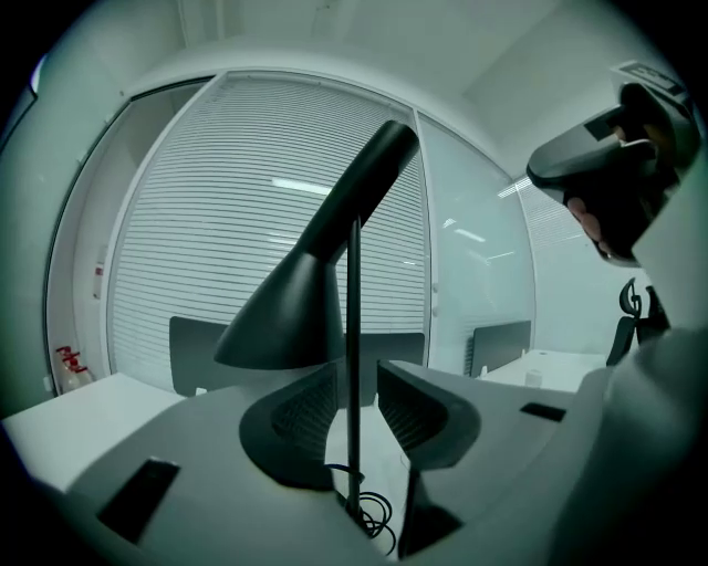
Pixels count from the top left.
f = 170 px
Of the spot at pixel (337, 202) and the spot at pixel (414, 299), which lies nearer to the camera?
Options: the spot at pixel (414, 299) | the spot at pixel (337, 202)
the spot at pixel (337, 202)
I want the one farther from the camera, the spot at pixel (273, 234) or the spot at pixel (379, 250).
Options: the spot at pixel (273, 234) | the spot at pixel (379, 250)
the spot at pixel (379, 250)
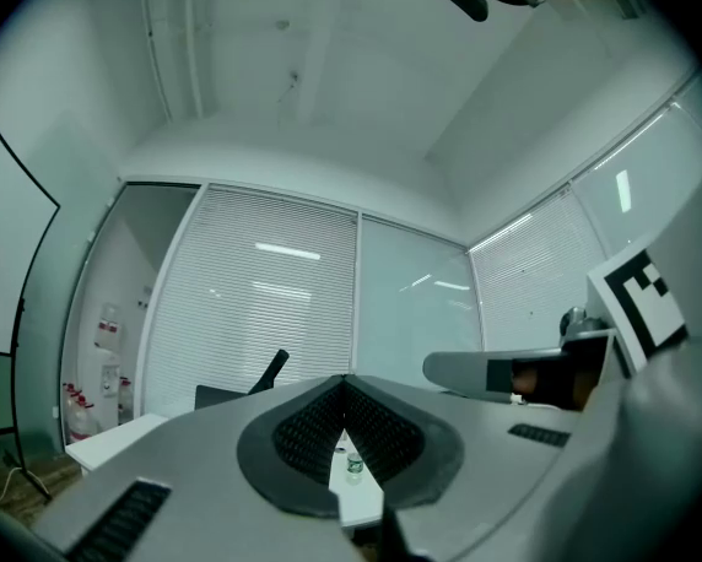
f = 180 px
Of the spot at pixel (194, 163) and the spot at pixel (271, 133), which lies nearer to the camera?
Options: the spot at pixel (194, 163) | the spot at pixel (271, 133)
the spot at pixel (194, 163)
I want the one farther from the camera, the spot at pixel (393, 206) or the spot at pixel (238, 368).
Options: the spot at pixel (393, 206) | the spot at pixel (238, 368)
the spot at pixel (393, 206)
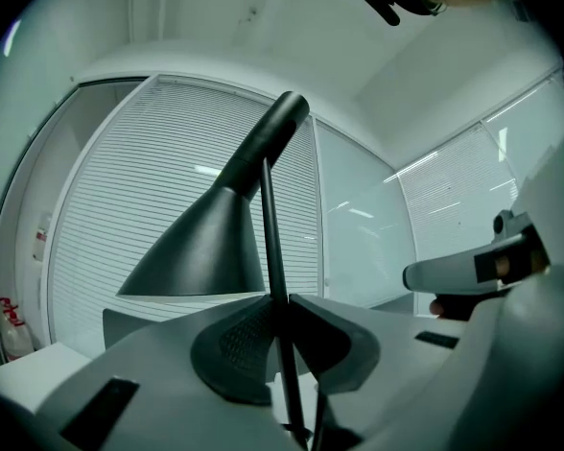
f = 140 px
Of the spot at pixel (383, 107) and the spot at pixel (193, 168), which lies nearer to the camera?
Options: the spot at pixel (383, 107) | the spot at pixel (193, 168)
the spot at pixel (193, 168)
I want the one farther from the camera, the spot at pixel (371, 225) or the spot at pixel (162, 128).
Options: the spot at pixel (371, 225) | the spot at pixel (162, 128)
the spot at pixel (371, 225)
